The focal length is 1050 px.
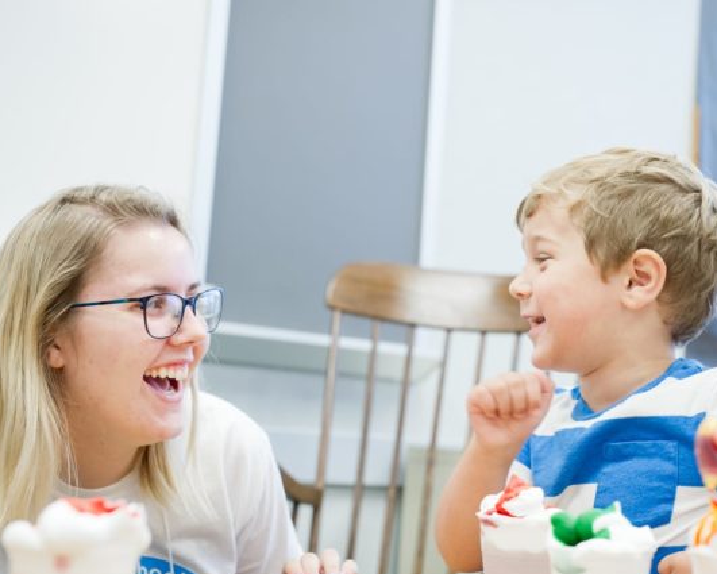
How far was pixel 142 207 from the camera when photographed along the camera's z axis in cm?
136

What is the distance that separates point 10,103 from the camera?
1952 millimetres

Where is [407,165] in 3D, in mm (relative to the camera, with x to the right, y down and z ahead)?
(115, -287, 2472)

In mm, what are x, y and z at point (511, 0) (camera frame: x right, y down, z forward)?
(390, -732, 2669)

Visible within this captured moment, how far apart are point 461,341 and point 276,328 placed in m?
0.51

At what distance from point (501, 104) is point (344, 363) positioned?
802mm

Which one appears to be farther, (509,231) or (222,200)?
(509,231)

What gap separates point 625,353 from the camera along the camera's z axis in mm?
1253

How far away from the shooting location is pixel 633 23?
2.86 metres

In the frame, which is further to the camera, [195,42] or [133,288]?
[195,42]

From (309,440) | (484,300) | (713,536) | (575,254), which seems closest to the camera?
(713,536)

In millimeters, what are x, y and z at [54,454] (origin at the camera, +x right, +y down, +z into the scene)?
(-354, 195, 1223)

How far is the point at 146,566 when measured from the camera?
1267mm

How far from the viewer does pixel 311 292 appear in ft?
7.64

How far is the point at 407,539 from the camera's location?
2414 mm

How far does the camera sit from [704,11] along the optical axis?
2975mm

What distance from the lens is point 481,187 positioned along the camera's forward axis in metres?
2.59

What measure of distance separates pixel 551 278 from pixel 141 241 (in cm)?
50

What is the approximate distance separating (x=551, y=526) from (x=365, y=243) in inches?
68.8

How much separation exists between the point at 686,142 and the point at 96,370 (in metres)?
2.16

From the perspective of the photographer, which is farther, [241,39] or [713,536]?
[241,39]

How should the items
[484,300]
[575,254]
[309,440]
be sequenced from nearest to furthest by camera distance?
[575,254] → [484,300] → [309,440]

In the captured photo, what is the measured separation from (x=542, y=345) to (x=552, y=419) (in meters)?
0.12
